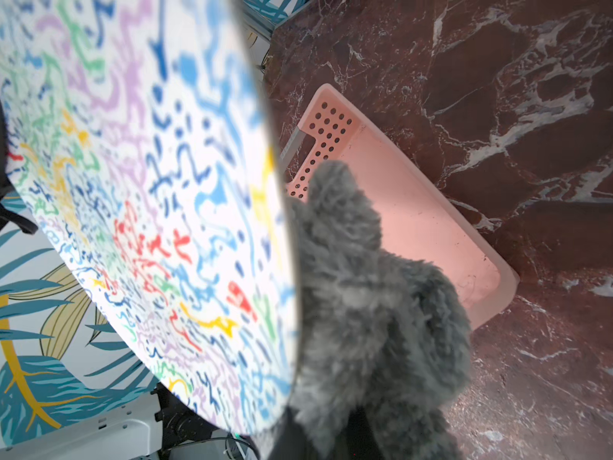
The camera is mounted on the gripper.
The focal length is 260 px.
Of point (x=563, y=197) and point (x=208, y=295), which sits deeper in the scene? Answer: point (x=563, y=197)
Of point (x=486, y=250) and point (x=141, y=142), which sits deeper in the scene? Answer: point (x=486, y=250)
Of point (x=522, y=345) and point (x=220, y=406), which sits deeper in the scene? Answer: point (x=522, y=345)
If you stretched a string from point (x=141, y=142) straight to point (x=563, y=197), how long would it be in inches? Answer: 11.1 in
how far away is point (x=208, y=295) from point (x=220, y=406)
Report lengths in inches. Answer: 2.7 in
